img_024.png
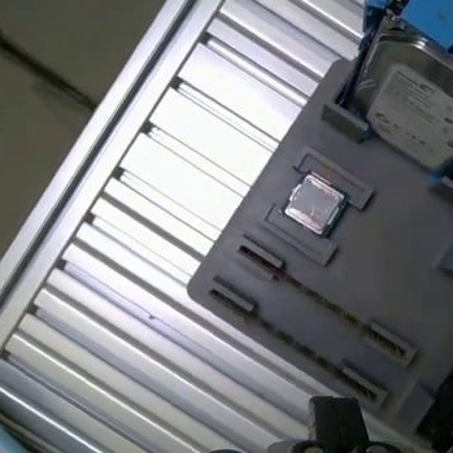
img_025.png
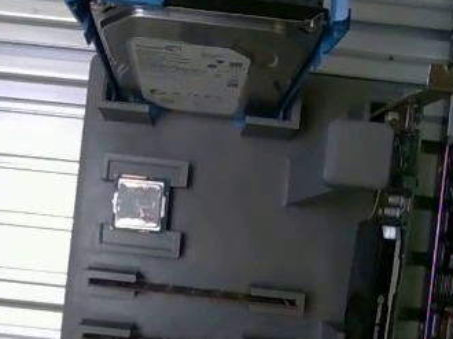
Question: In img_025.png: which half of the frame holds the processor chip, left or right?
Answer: left

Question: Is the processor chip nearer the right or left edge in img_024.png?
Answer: right

